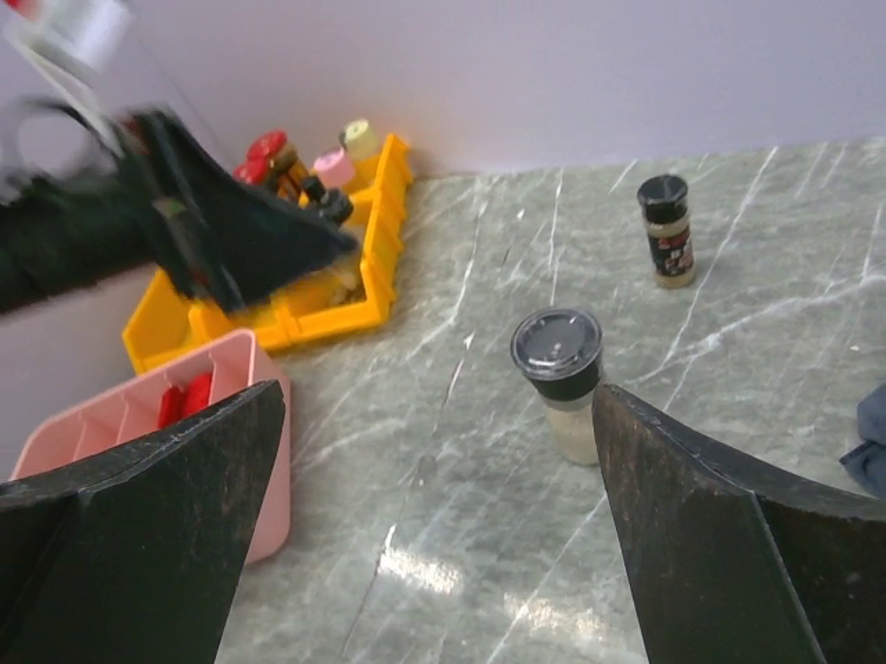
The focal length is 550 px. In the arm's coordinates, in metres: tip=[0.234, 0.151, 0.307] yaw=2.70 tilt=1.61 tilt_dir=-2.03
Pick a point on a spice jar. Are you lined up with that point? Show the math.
Spice jar: pixel (662, 194)
Where the gripper would land if it went straight down: (625, 643)
Gap right in the picture ≈ 0.110 m
Gap up in the picture ≈ 0.304 m
Picture right, in the arm's axes = (cos(yaw), sin(yaw)) = (cos(2.70), sin(2.70)) = (-0.904, 0.427)
Picture up, in the arm's axes = (-sin(yaw), cos(yaw)) = (-0.427, -0.904)
Move = gap right · picture right + gap up · picture up = 0.110 · (-0.904, 0.427) + 0.304 · (-0.427, -0.904) = (-0.229, -0.228) m
Goal = tip + move = (0.234, 0.151) + (-0.229, -0.228) = (0.005, -0.077) m
Distance to move = √((-0.229)² + (-0.228)²) = 0.323 m
Lined up (within 0.02 m)? 0.323 ≥ 0.02, so no
